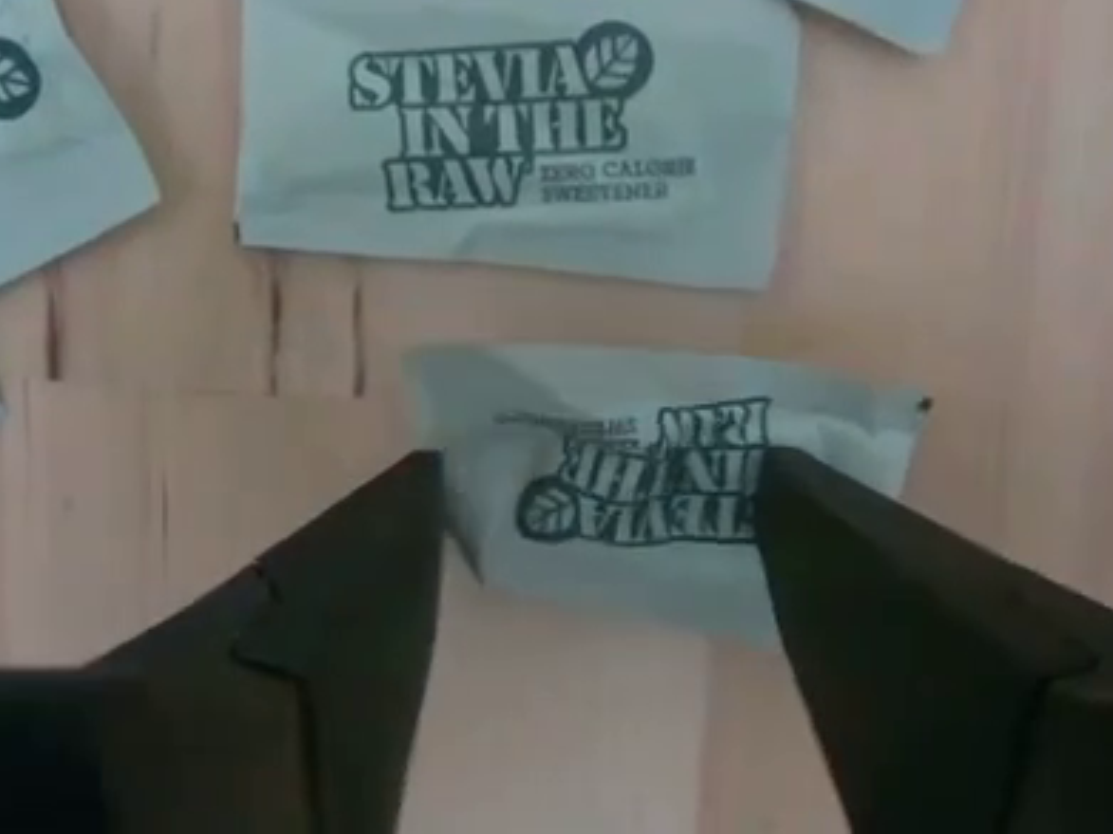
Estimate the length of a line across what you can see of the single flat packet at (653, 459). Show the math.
Real span ~ 3.1 cm
Edge pixels: (623, 612), (675, 352)
Apparent span = sqrt((675 - 623)**2 + (612 - 352)**2) = 265 px
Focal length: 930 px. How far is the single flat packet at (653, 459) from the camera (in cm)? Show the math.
Distance from the camera = focal length * real span / apparent span = 930 * 3.1 / 265 = 10.9 cm
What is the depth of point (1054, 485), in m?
0.107
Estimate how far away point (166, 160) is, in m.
0.103
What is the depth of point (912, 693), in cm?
7.1
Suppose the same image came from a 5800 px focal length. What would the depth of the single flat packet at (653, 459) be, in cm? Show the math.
Distance from the camera = focal length * real span / apparent span = 5800 * 3.1 / 265 = 67.8 cm
